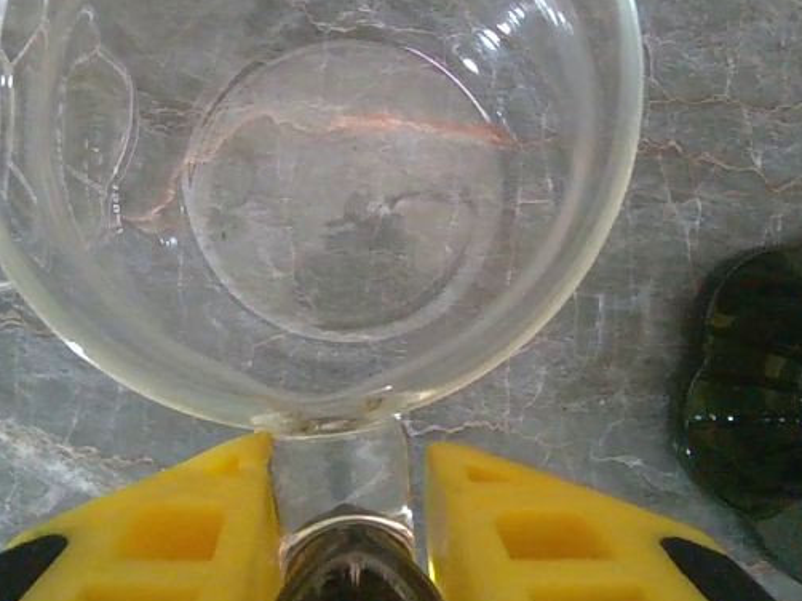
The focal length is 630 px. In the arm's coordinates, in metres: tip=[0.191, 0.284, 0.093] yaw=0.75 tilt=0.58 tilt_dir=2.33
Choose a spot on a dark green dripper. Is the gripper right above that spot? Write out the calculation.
Dark green dripper: at (774, 338)
Where the gripper would land: (365, 471)
Error right in the image ≈ 0.099 m
Error up in the image ≈ 0.018 m
Image right, in the arm's axes = (cos(yaw), sin(yaw)) = (cos(0.75), sin(0.75)) = (0.732, 0.682)
Image up, in the arm's axes = (-sin(yaw), cos(yaw)) = (-0.682, 0.732)
Move = error right × image right + error up × image up = 0.099 × (0.732, 0.682) + 0.018 × (-0.682, 0.732) = (0.060, 0.081) m
Target = tip + move = (0.191, 0.284) + (0.060, 0.081) = (0.251, 0.365) m
Distance to move = √(0.060² + 0.081²) = 0.101 m
Lined up (within 0.02 m)? 0.101 ≥ 0.02, so no
